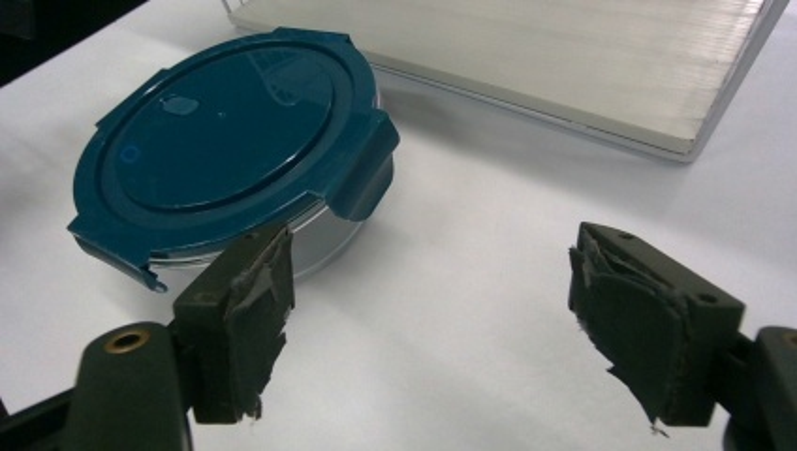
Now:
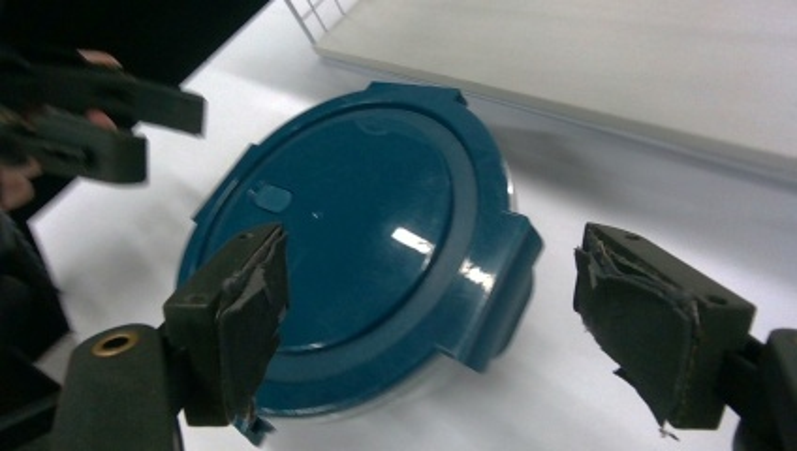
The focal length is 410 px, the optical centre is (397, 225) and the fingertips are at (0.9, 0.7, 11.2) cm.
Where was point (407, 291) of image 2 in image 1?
[289, 161]
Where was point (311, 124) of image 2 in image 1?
[223, 54]
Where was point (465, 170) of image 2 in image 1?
[346, 86]
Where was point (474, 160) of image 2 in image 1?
[353, 80]
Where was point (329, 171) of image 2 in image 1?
[235, 87]
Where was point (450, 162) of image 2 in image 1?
[335, 81]
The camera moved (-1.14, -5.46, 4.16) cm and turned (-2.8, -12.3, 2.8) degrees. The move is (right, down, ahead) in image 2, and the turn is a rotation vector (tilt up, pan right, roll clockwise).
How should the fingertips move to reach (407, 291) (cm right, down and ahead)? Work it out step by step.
Same point in image 1: (289, 161)
Lens distortion: small
Corrected for the turn = (289, 161) rotated by (2.8, 12.3, -2.8) degrees = (376, 146)
Disparity in y = 146 − 291 = -145 px
Pixels from centre = 146 − 225 = -79 px
Depth = (focal length × move down − pixels from centre × move ahead) ÷ disparity = (410 × (-5.46) − (-79) × 4.16) ÷ (-145) = (-2238.6 − (-328.64)) ÷ (-145) = -1909.96 ÷ (-145) = 13.2 cm
Right of the camera = (x − centre x) × depth ÷ focal length = (407 − 397) × 13.2 ÷ 410 = 0.3 cm
Down from the camera = (y − centre y) × depth ÷ focal length = (291 − 225) × 13.2 ÷ 410 = 2.1 cm
Offset = (right, down, depth) − fingertips = (0.3, 2.1, 13.2) − (0.9, 0.7, 11.2) = (-0.6, 1.4, 2.0) cm
Between the fingers? no
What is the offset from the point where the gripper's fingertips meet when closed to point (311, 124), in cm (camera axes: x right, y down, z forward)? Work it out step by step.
Same point in image 1: (223, 54)
Lens distortion: small
Corrected for the turn = (223, 54) rotated by (2.8, 12.3, -2.8) degrees = (309, 49)
Disparity in y = 49 − 124 = -75 px
Pixels from centre = 49 − 225 = -176 px
Depth = (focal length × move down − pixels from centre × move ahead) ÷ disparity = (410 × (-5.46) − (-176) × 4.16) ÷ (-75) = (-2238.6 − (-732.16)) ÷ (-75) = -1506.44 ÷ (-75) = 20.1 cm
Right of the camera = (x − centre x) × depth ÷ focal length = (311 − 397) × 20.1 ÷ 410 = -4.2 cm
Down from the camera = (y − centre y) × depth ÷ focal length = (124 − 225) × 20.1 ÷ 410 = -5.0 cm
Offset = (right, down, depth) − fingertips = (-4.2, -5.0, 20.1) − (0.9, 0.7, 11.2) = (-5.1, -5.7, 8.9) cm
Between the fingers? no
